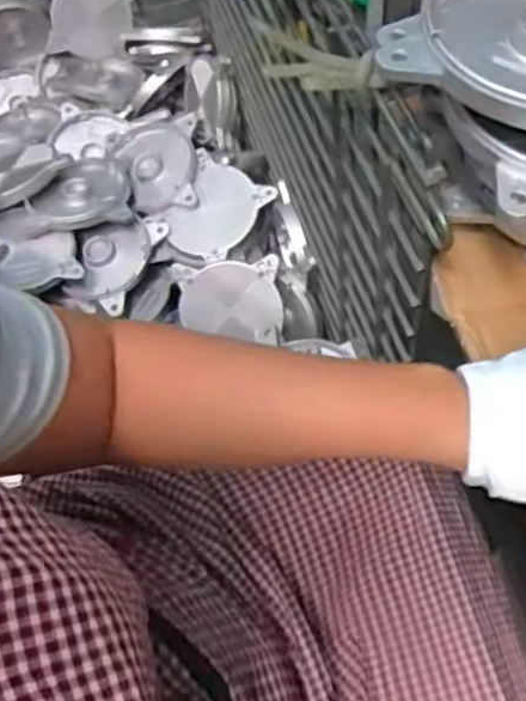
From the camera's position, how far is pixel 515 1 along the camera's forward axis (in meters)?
0.422

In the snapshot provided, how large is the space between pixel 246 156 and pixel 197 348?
2.656 feet

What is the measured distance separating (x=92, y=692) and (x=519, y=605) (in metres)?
0.948

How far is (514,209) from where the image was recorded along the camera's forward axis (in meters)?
0.412

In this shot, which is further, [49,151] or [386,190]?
[49,151]

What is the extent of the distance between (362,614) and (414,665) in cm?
5.1

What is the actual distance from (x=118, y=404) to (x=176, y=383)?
3.2cm

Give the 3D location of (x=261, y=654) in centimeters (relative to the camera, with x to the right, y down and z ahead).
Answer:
(-0.1, 18.8, 50.4)

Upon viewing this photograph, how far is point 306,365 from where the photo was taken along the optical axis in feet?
1.388

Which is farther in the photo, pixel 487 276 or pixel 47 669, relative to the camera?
pixel 487 276

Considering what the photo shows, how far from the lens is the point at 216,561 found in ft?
1.790

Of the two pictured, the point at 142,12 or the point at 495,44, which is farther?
the point at 142,12

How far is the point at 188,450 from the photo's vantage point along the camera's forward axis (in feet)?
1.404

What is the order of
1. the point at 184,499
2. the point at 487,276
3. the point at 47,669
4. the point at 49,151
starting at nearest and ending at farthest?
the point at 47,669 → the point at 487,276 → the point at 184,499 → the point at 49,151

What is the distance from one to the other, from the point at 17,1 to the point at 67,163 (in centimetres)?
40.3

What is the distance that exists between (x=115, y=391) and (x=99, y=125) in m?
0.805

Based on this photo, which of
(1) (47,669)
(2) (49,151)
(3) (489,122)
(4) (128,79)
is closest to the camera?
(1) (47,669)

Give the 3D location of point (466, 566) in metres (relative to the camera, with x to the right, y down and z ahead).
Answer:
(0.159, 0.166, 0.617)

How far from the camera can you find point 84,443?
1.374 ft

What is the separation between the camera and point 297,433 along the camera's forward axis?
42.1 centimetres

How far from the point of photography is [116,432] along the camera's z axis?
419mm

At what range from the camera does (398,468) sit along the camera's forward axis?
617 mm

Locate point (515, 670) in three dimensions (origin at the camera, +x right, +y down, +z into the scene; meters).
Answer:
(0.191, 0.238, 0.604)
